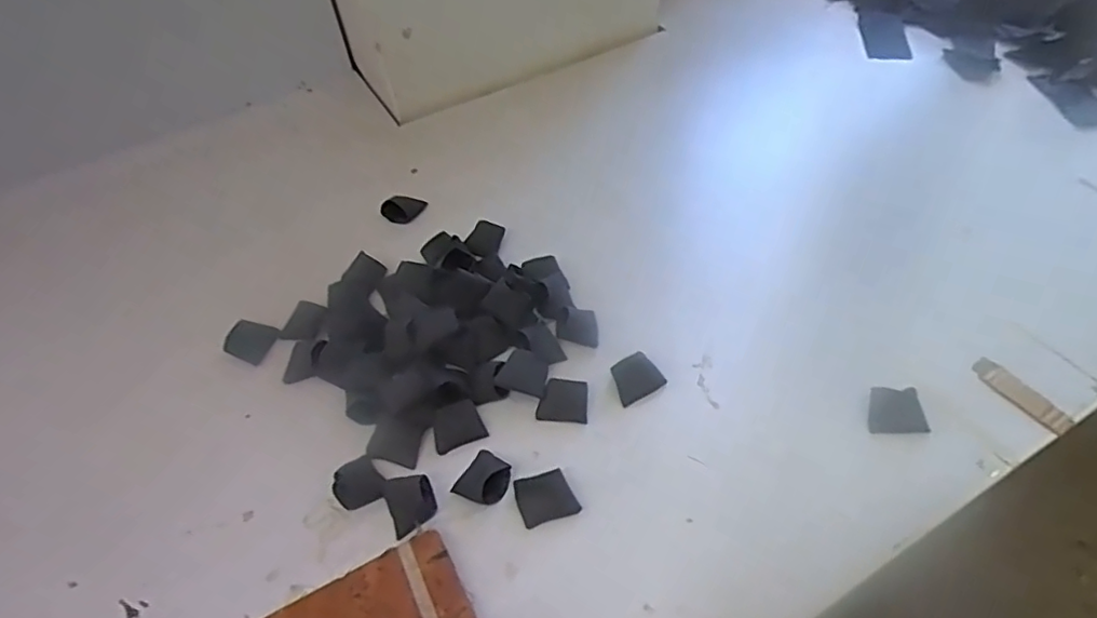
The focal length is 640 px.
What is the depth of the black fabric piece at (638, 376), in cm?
54.9
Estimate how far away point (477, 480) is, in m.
0.491
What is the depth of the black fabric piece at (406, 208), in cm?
71.2
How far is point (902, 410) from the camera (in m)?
0.503
